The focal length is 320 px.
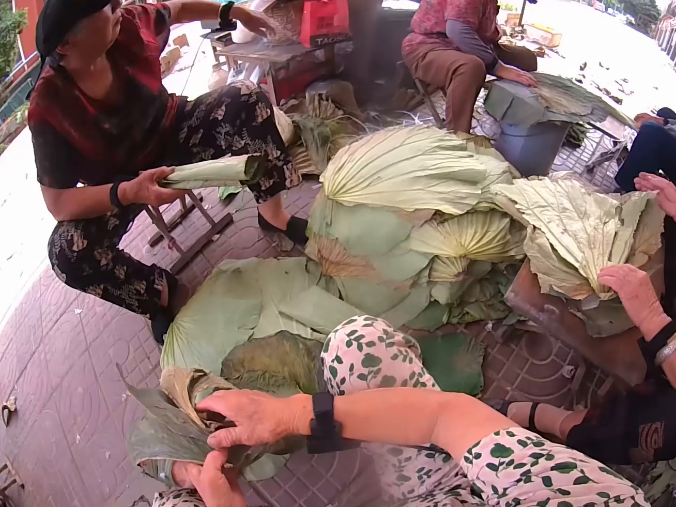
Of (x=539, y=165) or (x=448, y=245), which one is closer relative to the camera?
(x=448, y=245)

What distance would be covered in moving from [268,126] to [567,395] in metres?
1.08

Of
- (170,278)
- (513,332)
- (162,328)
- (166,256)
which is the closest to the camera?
(513,332)

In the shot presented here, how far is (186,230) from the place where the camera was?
1155 millimetres

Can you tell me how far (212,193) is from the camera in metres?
1.25

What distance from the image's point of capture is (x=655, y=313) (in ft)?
0.99

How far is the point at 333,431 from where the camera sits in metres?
0.33

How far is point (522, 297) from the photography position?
0.47 m

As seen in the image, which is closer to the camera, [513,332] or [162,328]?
[513,332]

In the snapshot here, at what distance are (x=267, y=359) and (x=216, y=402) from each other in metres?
0.32

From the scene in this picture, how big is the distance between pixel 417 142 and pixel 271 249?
566 mm

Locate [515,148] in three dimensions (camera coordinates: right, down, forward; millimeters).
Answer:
(686, -435, 1083)

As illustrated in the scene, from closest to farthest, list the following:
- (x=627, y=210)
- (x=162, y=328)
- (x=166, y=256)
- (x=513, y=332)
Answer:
(x=627, y=210)
(x=513, y=332)
(x=162, y=328)
(x=166, y=256)

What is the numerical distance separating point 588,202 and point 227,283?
0.97 meters

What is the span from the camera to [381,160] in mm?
795

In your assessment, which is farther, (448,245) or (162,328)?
(162,328)

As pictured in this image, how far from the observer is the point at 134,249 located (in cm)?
114.4

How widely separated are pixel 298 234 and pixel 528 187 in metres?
0.69

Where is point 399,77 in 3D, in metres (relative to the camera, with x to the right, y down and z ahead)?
(0.271, -0.901, 1.423)

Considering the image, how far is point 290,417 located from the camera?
0.33m

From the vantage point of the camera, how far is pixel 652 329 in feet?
0.98

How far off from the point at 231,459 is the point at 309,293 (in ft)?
1.81

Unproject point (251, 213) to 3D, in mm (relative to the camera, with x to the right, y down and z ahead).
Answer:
(-326, -150, 1165)
